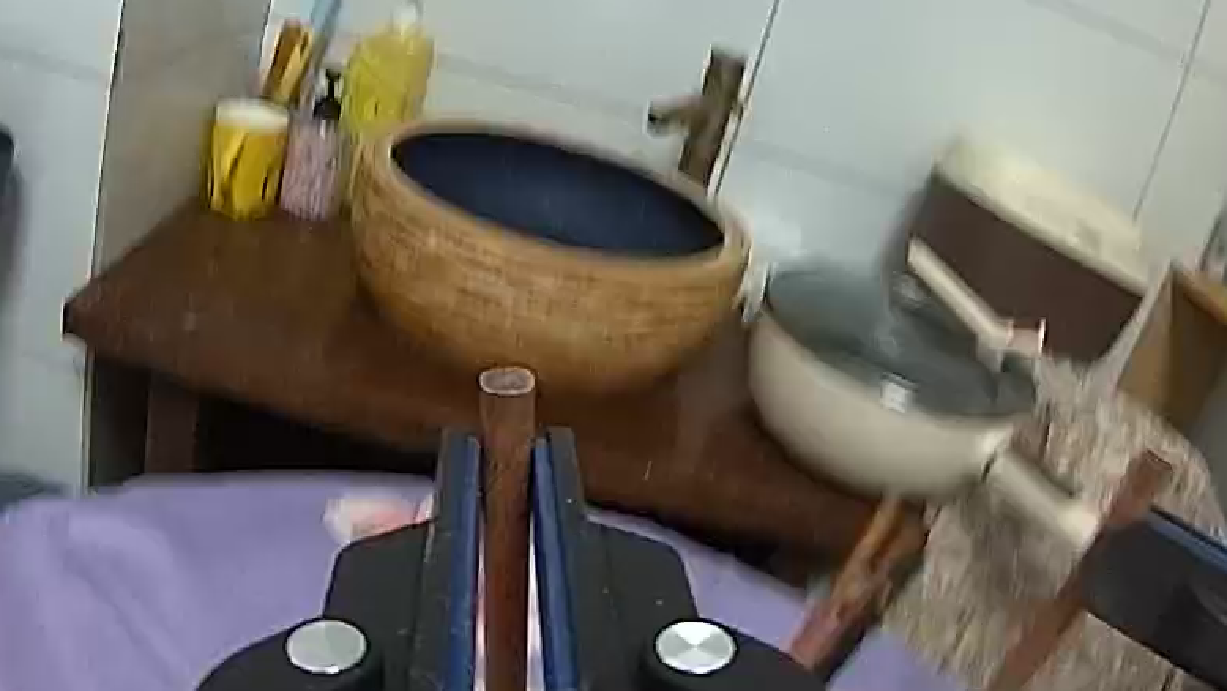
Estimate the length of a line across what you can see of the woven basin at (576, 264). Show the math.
True span ≈ 34.8 cm
Edge pixels: (353, 216), (734, 303)
Apparent span = √((734 - 353)² + (303 - 216)²) = 391 px
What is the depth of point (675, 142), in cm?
116.7
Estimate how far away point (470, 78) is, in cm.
116.9
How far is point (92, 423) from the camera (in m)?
0.91
